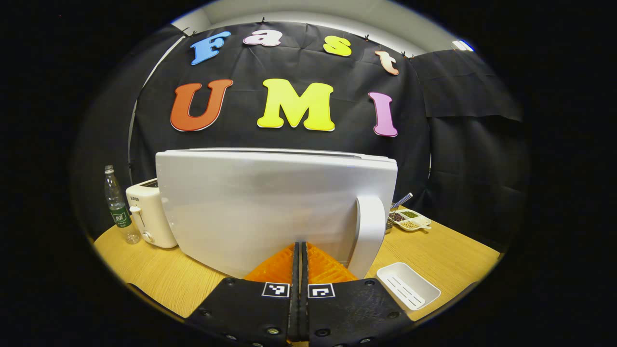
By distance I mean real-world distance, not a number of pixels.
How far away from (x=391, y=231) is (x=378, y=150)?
460 mm

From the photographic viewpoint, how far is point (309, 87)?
0.612 metres

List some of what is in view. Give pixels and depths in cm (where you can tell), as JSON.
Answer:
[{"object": "table", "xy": [448, 250]}, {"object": "microwave door", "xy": [269, 207], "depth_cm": 13.5}]

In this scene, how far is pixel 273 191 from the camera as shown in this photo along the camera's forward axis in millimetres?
132

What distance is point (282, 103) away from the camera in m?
0.596

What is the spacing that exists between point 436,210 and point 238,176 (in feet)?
3.635

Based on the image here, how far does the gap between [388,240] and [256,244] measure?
357mm

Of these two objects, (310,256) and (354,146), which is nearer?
(310,256)

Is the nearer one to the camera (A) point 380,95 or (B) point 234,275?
(B) point 234,275

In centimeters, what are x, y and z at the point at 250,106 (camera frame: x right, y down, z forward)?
(-23.9, -33.2, 56.3)

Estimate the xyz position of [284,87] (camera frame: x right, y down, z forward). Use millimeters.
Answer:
(-102, -448, 588)

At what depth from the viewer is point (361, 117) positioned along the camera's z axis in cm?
66.7

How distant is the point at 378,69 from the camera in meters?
0.669

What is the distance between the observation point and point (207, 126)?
20.43 inches

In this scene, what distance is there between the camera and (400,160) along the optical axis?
0.723 m

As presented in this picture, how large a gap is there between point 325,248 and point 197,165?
164 mm

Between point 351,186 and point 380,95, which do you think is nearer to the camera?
point 351,186

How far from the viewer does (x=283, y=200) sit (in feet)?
0.436
